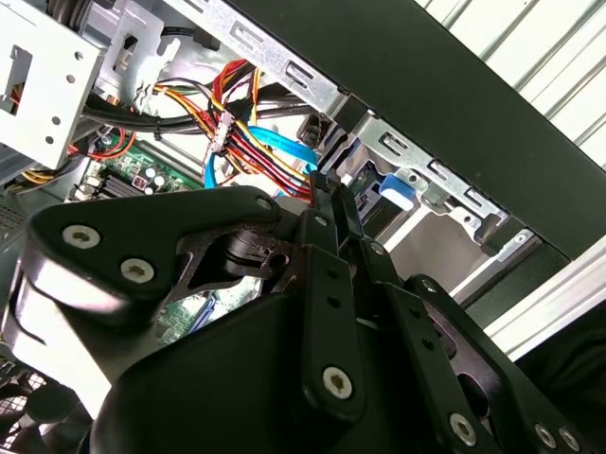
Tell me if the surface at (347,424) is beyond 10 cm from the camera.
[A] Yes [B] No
B
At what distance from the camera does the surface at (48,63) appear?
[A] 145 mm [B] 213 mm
A
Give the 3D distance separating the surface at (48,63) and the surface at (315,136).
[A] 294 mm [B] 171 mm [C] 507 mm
B
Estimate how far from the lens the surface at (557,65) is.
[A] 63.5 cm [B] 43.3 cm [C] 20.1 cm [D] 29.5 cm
D
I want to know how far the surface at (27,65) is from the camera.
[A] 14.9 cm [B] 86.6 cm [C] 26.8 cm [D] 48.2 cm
A
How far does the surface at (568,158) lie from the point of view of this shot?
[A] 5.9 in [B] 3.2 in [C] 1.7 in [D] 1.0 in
A
